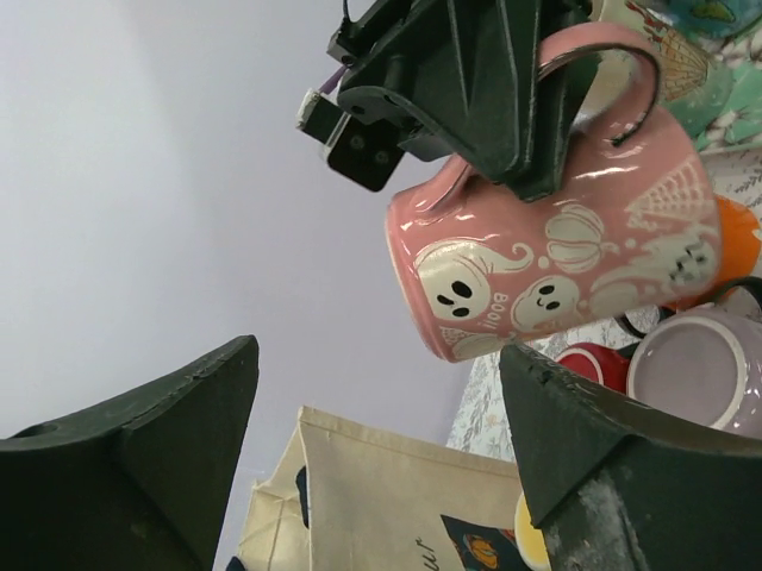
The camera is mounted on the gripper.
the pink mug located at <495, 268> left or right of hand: Right.
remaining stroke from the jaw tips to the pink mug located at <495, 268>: 4.0cm.
